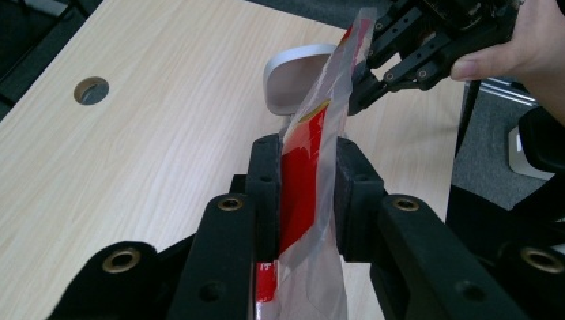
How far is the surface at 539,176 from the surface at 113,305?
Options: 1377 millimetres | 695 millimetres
1377 millimetres

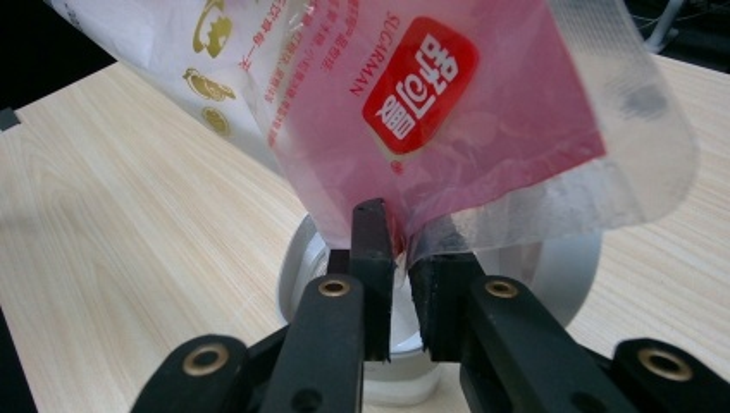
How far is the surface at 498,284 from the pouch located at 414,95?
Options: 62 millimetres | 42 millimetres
42 millimetres

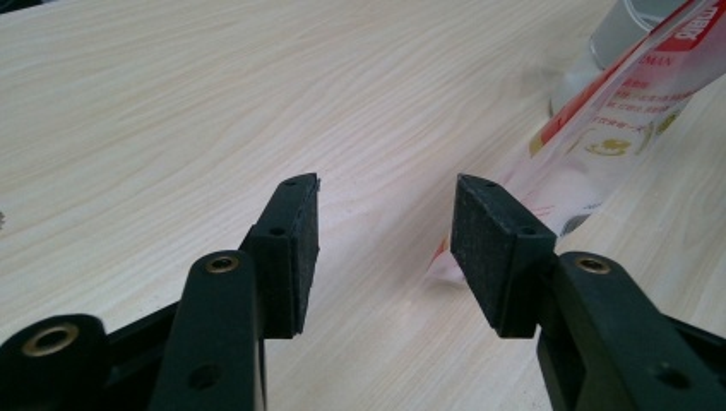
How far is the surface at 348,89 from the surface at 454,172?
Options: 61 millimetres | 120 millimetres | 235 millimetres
120 millimetres

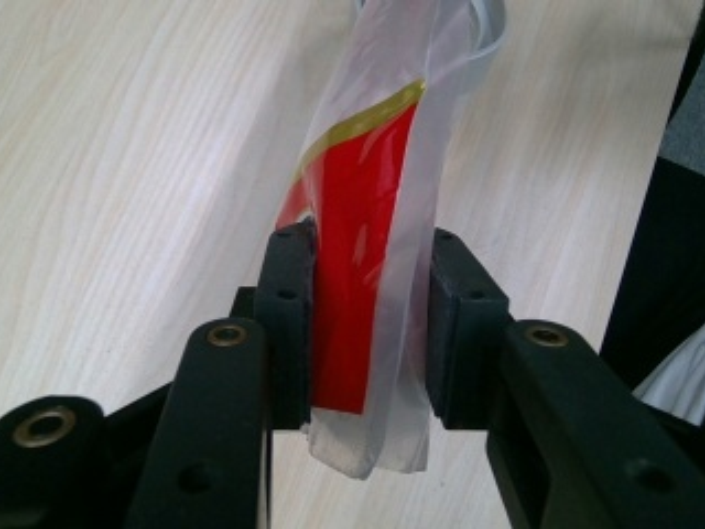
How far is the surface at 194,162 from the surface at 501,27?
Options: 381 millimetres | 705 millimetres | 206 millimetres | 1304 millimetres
206 millimetres

